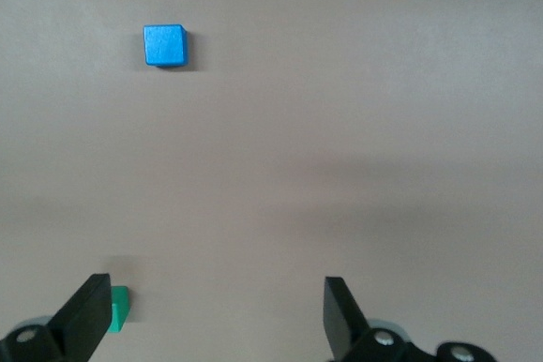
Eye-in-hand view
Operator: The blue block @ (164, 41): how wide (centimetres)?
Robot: 5.4 cm
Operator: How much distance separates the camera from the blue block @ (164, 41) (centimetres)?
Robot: 46.3 cm
